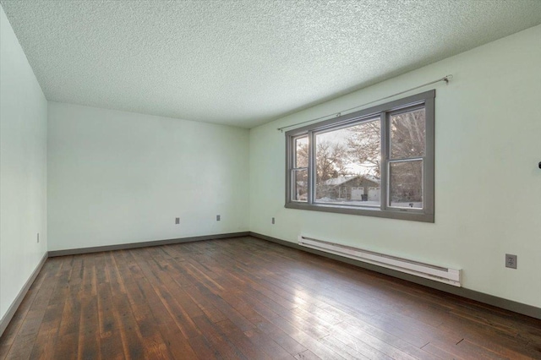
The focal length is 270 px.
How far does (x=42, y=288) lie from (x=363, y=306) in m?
3.39

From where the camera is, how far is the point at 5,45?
2113mm

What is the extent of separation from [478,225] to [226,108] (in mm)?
3875

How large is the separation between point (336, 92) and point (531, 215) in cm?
257

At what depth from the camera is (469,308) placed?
2.40 meters

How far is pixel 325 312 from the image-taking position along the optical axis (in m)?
2.34

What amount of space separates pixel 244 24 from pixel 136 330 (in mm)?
2607

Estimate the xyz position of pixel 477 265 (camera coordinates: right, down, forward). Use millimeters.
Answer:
(2003, 831, 2568)

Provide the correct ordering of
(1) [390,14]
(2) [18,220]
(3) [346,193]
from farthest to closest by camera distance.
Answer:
(3) [346,193], (2) [18,220], (1) [390,14]

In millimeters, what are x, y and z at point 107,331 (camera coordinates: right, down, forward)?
(-1246, 1162, 2029)

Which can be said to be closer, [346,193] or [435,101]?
[435,101]

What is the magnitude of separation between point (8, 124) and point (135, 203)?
2826mm

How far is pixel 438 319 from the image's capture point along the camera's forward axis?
2199mm

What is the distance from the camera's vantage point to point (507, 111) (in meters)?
2.42

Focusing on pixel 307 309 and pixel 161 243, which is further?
pixel 161 243

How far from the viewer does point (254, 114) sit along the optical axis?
16.5 ft

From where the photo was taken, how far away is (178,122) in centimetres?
539

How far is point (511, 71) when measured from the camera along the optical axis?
2402 mm

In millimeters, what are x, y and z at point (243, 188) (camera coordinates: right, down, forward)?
(-638, 206, 6160)

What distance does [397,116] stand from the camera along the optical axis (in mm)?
3387

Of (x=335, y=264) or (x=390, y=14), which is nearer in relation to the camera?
(x=390, y=14)

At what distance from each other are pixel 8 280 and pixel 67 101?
3.16 meters

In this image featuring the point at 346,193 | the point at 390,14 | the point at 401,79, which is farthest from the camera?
the point at 346,193
